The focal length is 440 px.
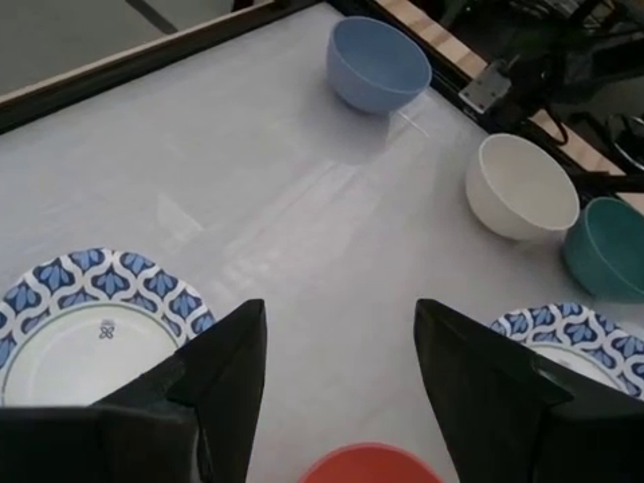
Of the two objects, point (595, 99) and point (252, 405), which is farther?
point (595, 99)

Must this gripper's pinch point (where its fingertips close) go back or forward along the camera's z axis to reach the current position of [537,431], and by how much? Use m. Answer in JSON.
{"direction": "back", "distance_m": 0.049}

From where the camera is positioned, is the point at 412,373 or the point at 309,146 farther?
the point at 309,146

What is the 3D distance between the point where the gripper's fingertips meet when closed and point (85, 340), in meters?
0.32

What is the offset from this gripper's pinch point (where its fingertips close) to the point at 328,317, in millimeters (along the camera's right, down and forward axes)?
(1, 58, 341)

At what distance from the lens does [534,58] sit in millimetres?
647

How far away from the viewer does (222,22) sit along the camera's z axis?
62.6 cm

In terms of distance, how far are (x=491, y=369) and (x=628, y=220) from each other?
68.1cm

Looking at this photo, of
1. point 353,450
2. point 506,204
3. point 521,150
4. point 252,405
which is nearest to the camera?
point 252,405

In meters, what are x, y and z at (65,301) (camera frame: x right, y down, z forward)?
(-0.209, 0.049, 0.341)

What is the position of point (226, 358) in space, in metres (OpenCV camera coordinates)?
(-0.016, 0.020, 0.072)

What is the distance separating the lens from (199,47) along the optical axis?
58.2 centimetres

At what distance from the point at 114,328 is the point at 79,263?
62 millimetres

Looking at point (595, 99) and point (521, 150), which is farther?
point (595, 99)

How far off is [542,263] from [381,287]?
0.889 ft

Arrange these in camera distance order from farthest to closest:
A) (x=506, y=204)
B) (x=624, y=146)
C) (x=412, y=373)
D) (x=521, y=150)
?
(x=624, y=146), (x=521, y=150), (x=506, y=204), (x=412, y=373)

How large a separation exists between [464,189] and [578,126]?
2392 millimetres

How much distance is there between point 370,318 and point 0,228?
1.199 ft

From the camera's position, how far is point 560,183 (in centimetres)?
60.7

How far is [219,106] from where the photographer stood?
546 millimetres

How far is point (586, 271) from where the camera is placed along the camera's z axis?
571 millimetres

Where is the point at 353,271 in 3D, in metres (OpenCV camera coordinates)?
(0.035, 0.034, 0.492)

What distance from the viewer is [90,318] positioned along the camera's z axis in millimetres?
352

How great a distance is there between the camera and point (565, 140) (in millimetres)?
783

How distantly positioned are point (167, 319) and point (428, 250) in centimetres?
33.0

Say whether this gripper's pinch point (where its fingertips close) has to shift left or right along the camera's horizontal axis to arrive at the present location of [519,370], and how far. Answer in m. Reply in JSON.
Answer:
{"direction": "right", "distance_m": 0.026}

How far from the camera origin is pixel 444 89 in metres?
0.75
